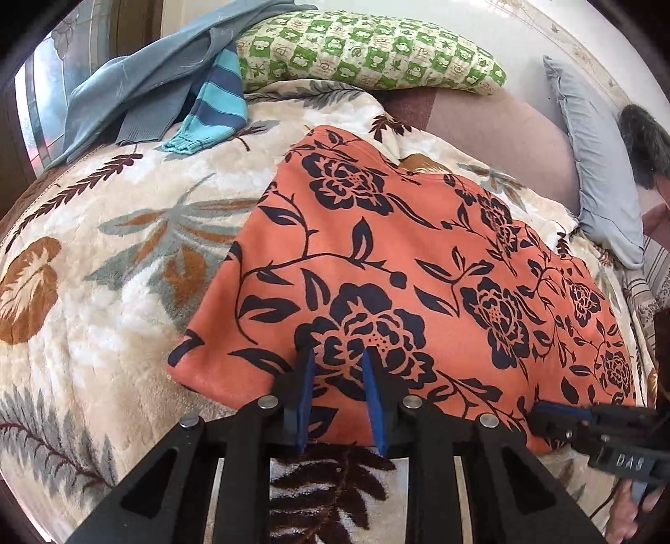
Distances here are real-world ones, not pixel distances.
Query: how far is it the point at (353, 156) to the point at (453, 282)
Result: about 14.1 centimetres
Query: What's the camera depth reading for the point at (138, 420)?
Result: about 8.7 centimetres
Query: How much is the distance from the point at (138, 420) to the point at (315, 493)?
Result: about 9.4 centimetres
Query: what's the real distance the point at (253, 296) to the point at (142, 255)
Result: about 10.4 centimetres
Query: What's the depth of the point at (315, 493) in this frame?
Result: about 9.4 centimetres
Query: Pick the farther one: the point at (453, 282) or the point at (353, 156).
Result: the point at (353, 156)
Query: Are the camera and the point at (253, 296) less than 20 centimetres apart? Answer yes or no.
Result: yes
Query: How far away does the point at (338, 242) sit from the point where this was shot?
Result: about 15.0 centimetres
